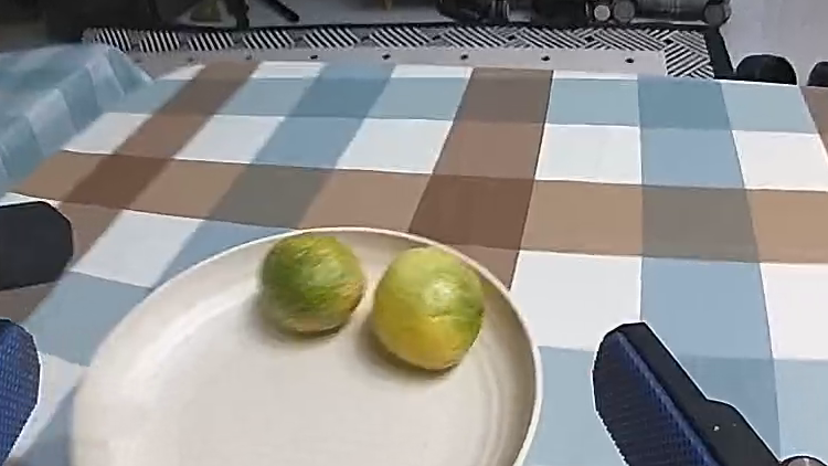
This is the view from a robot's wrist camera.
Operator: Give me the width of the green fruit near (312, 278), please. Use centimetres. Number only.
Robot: 4.7
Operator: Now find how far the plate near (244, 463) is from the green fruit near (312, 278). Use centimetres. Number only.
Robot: 8.4
